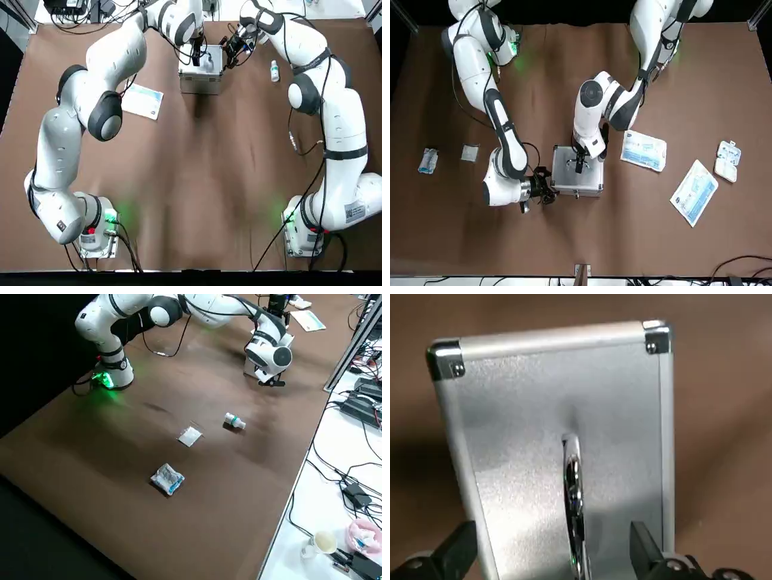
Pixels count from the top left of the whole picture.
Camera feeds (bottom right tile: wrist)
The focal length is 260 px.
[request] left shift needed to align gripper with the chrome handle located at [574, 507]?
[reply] No.
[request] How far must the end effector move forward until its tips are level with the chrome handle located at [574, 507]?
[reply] Estimated 0.3 inches.
